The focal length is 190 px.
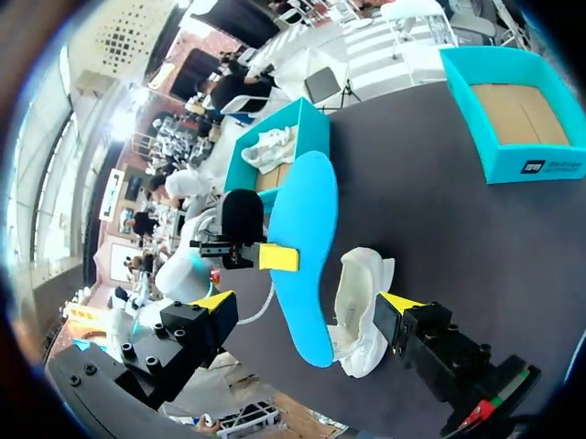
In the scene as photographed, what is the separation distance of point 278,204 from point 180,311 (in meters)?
0.165

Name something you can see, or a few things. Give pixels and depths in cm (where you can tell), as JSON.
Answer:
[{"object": "insole", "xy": [309, 240], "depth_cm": 17.7}, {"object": "shoe", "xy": [363, 306]}]

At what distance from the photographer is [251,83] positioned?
153.9 centimetres

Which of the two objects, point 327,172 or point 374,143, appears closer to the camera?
point 327,172

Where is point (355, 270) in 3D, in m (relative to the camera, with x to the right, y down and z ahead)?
(0.090, 0.083, 0.338)

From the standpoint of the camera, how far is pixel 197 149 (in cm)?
388.7

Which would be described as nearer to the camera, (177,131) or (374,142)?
(374,142)

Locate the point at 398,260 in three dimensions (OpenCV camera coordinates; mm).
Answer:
(194, 74, 368)

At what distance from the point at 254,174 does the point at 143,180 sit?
5.731 metres

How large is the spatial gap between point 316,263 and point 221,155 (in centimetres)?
387.7

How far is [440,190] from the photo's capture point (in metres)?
0.330

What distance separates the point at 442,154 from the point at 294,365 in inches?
27.34

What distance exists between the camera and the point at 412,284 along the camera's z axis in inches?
13.25

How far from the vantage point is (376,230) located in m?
0.415

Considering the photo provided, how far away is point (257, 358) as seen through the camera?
0.580 metres

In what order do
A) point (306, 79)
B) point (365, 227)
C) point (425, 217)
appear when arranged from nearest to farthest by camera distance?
point (425, 217)
point (365, 227)
point (306, 79)

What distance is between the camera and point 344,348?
11.09 inches

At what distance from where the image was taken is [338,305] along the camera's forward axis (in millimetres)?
329
